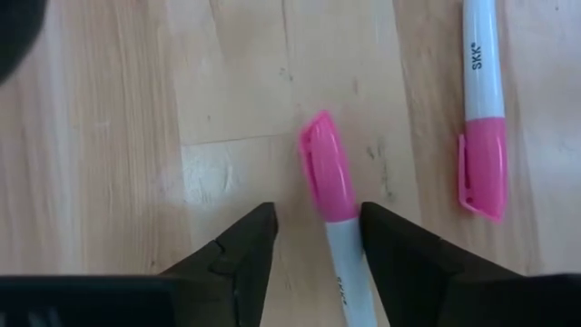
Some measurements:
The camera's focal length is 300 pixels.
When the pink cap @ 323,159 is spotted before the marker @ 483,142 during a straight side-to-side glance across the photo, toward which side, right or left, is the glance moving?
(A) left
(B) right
B

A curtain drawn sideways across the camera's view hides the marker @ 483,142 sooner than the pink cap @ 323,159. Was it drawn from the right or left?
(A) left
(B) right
B

